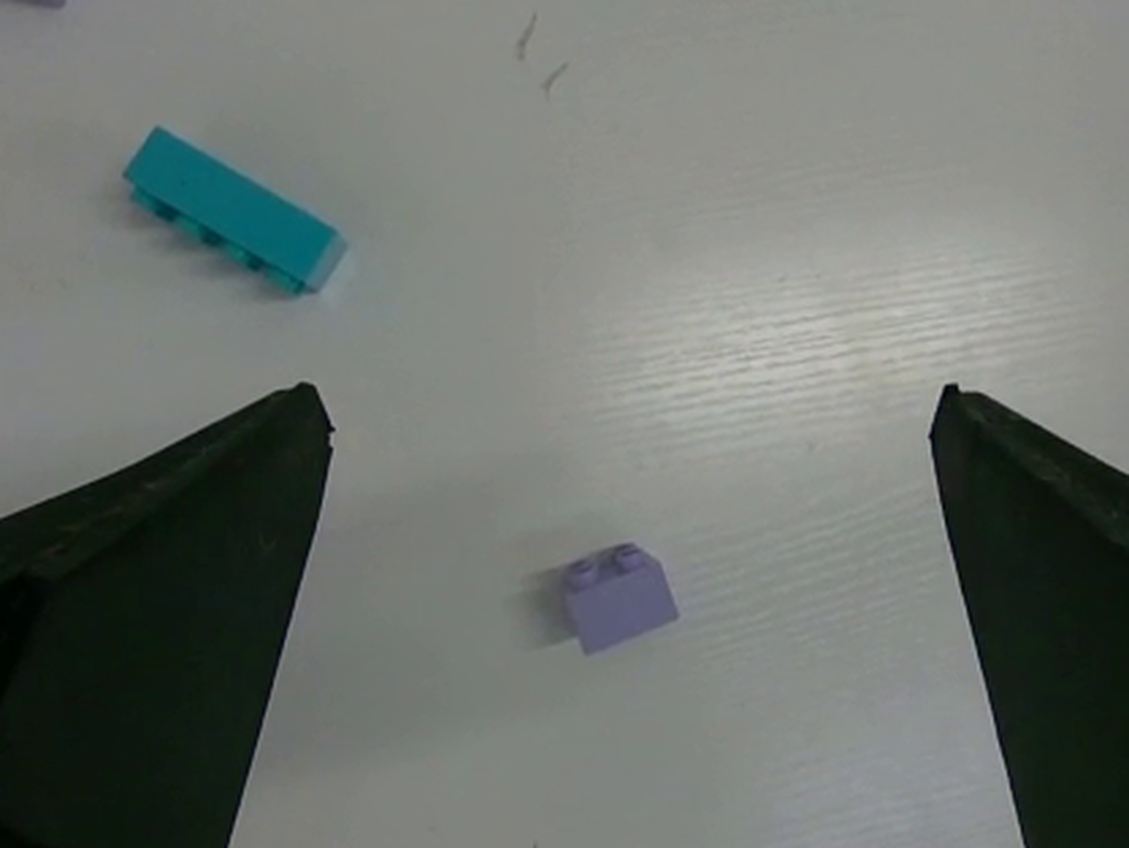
If sunlight bounced off a mirror at the small purple lego located at (618, 594) and landed on the cyan lego located at (190, 188), which way in the frame would the reflected light travel, left or right?
=> left
If you removed whichever of the small purple lego located at (618, 594) or the cyan lego located at (190, 188) is further left in the image, which would remain?
=> the small purple lego
